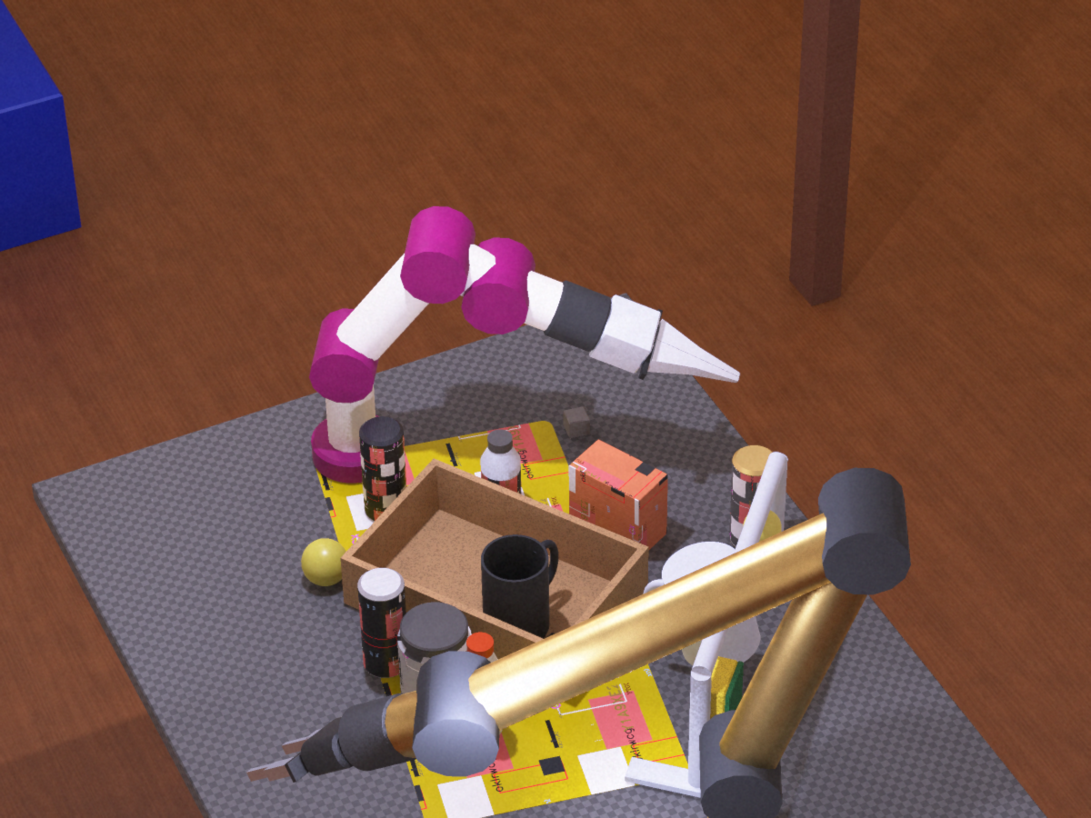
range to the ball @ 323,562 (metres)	3.64
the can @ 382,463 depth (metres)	3.69
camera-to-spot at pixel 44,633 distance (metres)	4.55
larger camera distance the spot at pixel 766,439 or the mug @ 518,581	spot at pixel 766,439
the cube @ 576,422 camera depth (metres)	3.85
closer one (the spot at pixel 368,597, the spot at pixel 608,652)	spot at pixel 608,652
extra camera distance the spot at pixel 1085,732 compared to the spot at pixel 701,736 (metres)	1.13
